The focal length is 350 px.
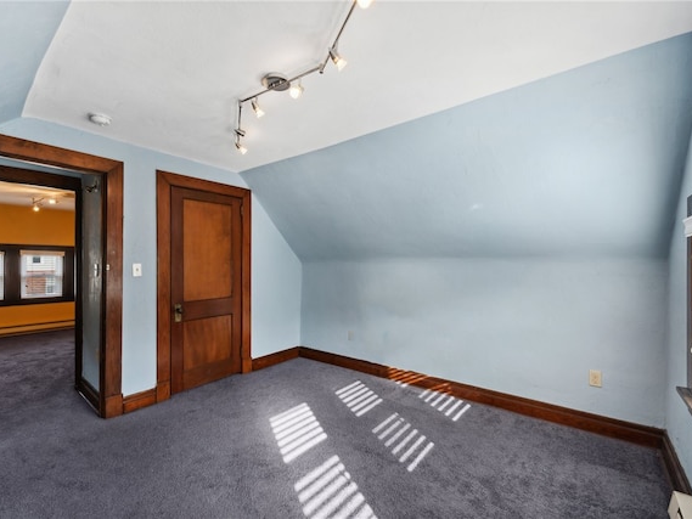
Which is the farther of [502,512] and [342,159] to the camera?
[342,159]

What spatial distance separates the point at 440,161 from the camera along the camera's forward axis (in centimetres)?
249

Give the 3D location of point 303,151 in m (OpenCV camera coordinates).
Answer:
(-0.37, -0.92, 2.95)

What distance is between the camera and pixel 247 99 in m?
2.04

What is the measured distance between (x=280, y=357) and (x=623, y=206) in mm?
3560

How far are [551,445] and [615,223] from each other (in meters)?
1.56

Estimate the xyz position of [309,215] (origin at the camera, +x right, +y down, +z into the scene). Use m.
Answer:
(-0.40, -0.46, 3.68)

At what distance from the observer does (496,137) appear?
2.20 metres

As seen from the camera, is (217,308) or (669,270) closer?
(669,270)

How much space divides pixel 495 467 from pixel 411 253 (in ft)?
6.33

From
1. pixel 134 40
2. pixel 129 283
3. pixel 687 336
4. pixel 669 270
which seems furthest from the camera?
pixel 129 283

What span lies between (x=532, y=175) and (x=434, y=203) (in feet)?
2.44

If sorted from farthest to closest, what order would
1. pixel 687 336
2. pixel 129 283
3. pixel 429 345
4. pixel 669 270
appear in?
1. pixel 429 345
2. pixel 129 283
3. pixel 669 270
4. pixel 687 336

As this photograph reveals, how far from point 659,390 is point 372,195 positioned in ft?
8.15

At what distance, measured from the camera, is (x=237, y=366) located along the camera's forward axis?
3.73 meters

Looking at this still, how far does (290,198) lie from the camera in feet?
11.8

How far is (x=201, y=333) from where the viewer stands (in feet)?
11.1

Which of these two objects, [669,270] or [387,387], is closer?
[669,270]

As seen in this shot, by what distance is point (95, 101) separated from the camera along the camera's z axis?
208cm

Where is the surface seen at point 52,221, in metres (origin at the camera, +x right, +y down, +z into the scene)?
(-5.41, -0.69, 6.24)

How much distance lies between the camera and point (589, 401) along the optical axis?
2650 mm

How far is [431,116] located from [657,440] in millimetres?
2637

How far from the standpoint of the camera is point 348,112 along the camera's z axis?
222 cm
